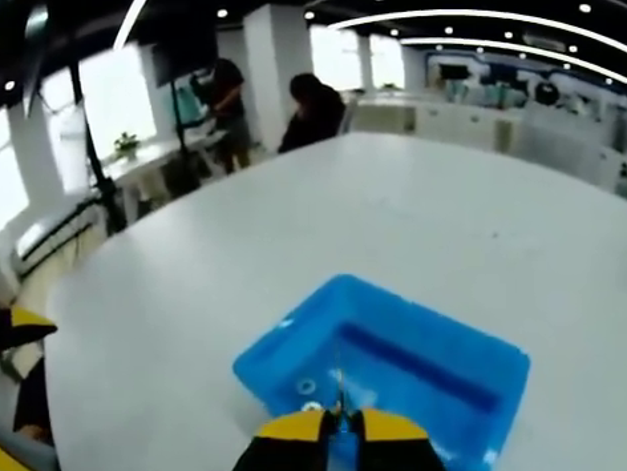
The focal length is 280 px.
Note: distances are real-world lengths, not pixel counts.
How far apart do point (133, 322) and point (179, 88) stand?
1.594 meters

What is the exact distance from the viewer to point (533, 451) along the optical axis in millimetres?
109

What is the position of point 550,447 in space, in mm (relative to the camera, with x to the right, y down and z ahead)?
(174, 151, 105)

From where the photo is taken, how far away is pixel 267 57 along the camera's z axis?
10.368 feet

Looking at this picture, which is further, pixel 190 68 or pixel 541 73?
pixel 541 73

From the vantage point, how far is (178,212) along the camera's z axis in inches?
23.78

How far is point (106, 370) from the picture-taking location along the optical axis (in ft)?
0.763

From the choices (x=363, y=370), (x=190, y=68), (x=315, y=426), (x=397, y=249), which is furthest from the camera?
(x=190, y=68)

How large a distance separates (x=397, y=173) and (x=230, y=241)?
0.394 meters

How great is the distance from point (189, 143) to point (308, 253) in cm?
188.4

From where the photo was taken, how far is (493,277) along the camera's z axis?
0.916ft

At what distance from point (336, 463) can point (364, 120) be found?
364.6 centimetres

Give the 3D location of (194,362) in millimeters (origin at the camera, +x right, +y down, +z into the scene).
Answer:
(-119, 119, 238)

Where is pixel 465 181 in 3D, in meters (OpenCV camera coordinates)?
(0.324, -0.126, 0.540)

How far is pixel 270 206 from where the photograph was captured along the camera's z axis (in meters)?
0.528

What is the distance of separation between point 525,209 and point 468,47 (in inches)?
224.35

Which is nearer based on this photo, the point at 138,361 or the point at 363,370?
the point at 363,370

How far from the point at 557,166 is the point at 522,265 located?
1.193m

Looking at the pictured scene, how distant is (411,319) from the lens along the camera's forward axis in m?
0.197

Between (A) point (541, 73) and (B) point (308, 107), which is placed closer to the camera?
(B) point (308, 107)

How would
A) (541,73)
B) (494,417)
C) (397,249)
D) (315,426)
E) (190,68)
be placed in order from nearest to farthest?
(315,426) → (494,417) → (397,249) → (190,68) → (541,73)

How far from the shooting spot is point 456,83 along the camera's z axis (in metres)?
4.028

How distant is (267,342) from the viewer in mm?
189
